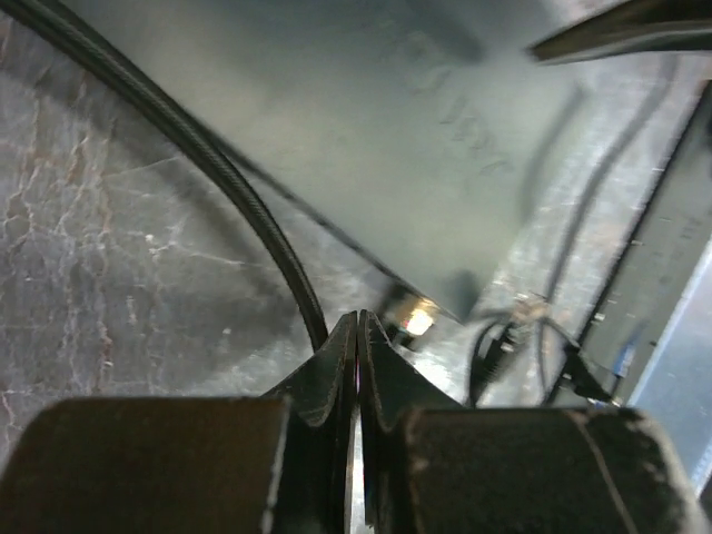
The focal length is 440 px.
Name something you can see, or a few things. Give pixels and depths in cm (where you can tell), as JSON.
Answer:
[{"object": "black cable", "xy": [234, 189]}, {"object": "plug", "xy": [415, 320], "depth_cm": 16.5}]

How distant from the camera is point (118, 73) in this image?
0.282 feet

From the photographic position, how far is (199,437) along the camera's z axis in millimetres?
32

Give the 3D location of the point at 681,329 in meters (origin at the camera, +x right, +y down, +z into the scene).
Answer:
(0.272, 0.052, 0.368)

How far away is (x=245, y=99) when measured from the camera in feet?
0.312

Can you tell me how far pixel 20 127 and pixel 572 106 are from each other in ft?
0.556

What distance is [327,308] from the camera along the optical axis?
0.516ft

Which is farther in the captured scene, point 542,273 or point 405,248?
point 542,273

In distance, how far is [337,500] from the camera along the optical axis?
0.066 metres

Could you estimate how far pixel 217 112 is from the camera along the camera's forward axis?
0.305 ft

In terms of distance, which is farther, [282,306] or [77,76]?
[282,306]

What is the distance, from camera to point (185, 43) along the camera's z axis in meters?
0.086

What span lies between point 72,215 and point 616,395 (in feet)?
1.196

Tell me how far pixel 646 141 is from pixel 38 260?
0.293m

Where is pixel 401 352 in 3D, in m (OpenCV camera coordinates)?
(0.016, 0.035, 0.183)

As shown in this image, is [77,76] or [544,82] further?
[544,82]

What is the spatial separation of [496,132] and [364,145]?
53mm

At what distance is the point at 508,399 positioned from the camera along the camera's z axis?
0.250 meters
